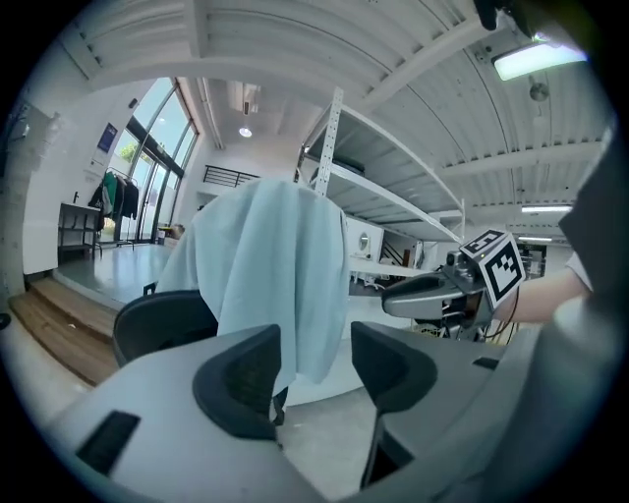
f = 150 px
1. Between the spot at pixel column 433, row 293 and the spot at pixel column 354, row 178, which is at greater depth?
the spot at pixel column 354, row 178
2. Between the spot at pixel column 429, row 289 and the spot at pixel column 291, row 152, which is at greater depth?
the spot at pixel column 291, row 152
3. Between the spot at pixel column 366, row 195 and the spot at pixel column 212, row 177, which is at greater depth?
the spot at pixel column 212, row 177
